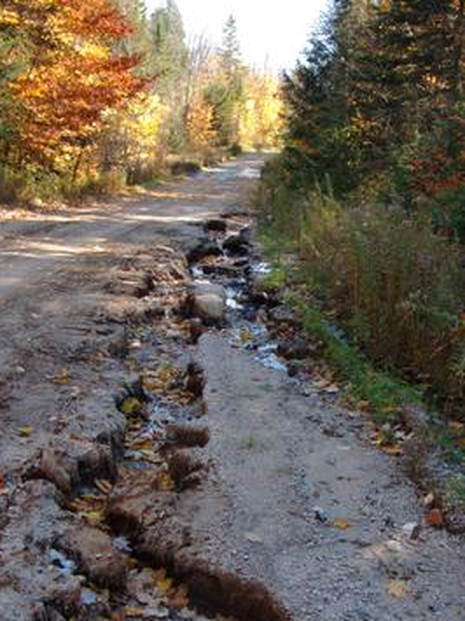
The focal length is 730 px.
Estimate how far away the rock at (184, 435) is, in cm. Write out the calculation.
Edges: (166, 435), (209, 435)
Physical span ≈ 32.6 cm
Span in pixels = 209 - 166 = 43 px
Distance = focal length × physical span / span in pixels = 730 × 32.6 / 43 = 553.4 cm
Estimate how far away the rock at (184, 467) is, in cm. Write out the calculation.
Edges: (181, 450), (181, 490)
Physical span ≈ 27.8 cm
Span in pixels = 490 - 450 = 40 px
Distance = focal length × physical span / span in pixels = 730 × 27.8 / 40 = 507.4 cm
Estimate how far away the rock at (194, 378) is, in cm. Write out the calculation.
Edges: (195, 362), (195, 399)
Physical span ≈ 33.3 cm
Span in pixels = 399 - 362 = 37 px
Distance = focal length × physical span / span in pixels = 730 × 33.3 / 37 = 657.0 cm
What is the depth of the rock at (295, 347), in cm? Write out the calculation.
Edges: (277, 349), (312, 349)
Physical span ≈ 36.1 cm
Span in pixels = 312 - 277 = 35 px
Distance = focal length × physical span / span in pixels = 730 × 36.1 / 35 = 752.9 cm
